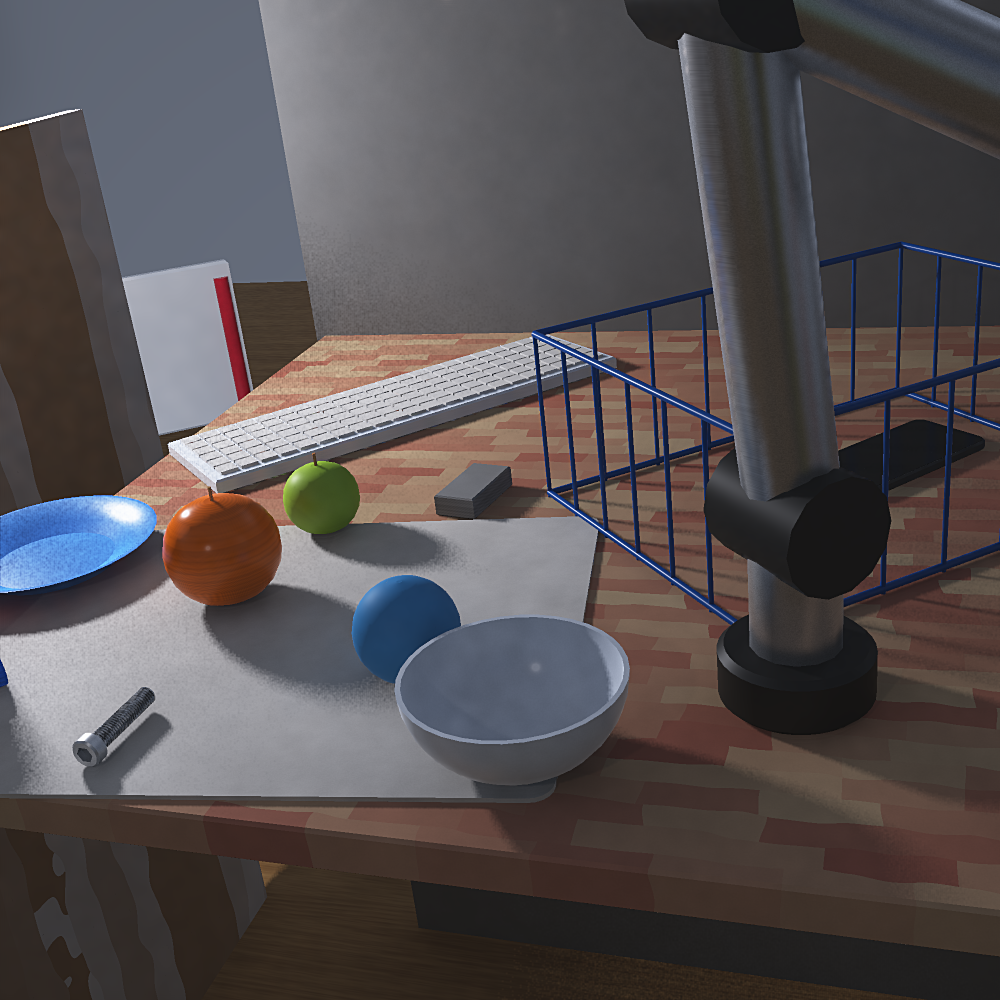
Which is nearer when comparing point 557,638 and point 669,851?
point 669,851

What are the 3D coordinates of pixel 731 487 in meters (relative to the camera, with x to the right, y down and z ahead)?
(0.124, -0.007, 0.665)

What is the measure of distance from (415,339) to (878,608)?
0.782 meters

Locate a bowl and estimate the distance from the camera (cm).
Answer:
(514,696), 72.0 cm

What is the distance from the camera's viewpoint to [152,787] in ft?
2.272

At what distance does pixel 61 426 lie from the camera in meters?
1.467

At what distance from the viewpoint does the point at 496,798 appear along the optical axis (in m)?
0.652

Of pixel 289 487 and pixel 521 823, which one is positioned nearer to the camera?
pixel 521 823

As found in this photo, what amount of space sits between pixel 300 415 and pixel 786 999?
3.545 ft

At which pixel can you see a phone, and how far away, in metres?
(908,452), 0.986 metres

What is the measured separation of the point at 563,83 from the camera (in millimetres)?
1293

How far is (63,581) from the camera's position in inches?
35.36

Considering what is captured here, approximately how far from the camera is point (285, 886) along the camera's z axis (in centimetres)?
200.6

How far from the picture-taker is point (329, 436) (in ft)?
3.716

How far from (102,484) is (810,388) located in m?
1.140

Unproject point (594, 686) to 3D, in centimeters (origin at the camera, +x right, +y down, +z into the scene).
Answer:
(5.3, 10.5, 69.9)

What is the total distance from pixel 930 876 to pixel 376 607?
0.334m

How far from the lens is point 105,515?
1.024 meters

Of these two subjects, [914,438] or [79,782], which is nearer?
[79,782]
